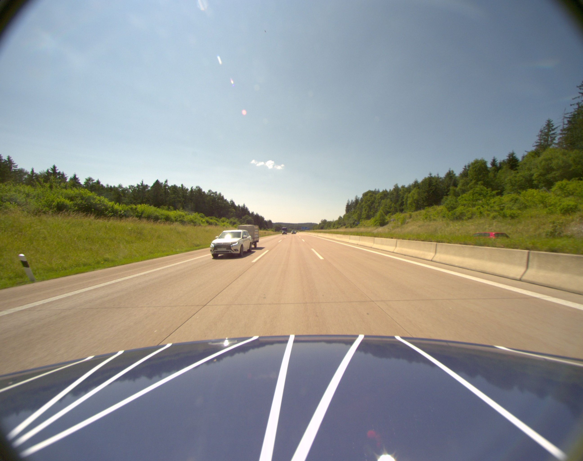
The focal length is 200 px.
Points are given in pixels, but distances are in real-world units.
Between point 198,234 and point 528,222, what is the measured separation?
46751 millimetres

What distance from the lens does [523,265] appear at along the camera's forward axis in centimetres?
551

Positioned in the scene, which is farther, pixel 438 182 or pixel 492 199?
pixel 438 182

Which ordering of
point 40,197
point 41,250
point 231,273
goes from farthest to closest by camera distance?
point 40,197, point 41,250, point 231,273

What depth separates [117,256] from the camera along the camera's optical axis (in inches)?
547

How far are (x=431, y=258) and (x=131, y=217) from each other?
97.7 ft

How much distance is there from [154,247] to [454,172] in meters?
94.5

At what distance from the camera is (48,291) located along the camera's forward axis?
6.32m

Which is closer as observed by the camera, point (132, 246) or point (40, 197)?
point (132, 246)

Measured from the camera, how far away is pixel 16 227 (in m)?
11.4

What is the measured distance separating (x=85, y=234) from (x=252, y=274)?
14.7 meters

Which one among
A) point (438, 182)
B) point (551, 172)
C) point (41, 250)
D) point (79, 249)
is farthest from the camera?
point (438, 182)

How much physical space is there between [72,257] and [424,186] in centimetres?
9254

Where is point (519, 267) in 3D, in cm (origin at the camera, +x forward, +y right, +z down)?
(564, 624, 95)

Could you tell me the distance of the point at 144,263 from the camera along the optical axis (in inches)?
466

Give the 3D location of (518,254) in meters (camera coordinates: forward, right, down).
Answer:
(5.95, 6.57, 0.62)

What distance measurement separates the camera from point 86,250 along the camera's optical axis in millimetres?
12878

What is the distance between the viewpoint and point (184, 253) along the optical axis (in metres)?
16.6

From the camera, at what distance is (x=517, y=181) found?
43289 mm

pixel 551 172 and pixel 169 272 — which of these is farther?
pixel 551 172

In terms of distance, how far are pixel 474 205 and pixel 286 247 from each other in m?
49.1

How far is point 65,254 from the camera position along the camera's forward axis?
1136 cm

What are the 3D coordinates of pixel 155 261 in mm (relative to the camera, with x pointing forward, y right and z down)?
(12406, -8279, 1742)
